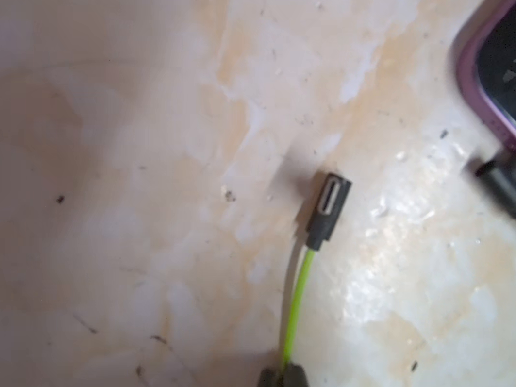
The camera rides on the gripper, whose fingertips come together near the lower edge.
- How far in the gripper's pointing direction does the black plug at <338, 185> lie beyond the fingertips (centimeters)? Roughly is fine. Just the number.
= 2
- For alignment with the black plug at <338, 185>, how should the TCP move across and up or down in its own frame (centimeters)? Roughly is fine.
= right: 2, up: 5
